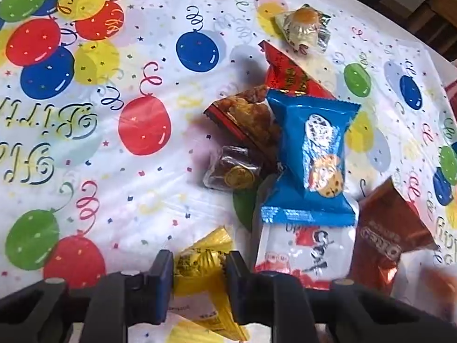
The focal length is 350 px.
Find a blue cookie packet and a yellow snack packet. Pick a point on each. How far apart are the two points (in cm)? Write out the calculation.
Blue cookie packet: at (308, 190), depth ≈ 20.0 cm
Yellow snack packet: at (199, 291), depth ≈ 14.8 cm
Offset across the image ≈ 7.7 cm
Depth offset = 20.0 − 14.8 = 5.2 cm
Straight-line distance = √(offset across the image² + depth offset²) = √(7.7² + 5.2²) = 9.3 cm
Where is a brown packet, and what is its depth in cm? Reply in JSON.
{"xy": [391, 230], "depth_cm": 23.5}
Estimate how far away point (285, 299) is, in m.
0.088
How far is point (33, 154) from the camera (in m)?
0.219
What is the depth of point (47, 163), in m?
0.221
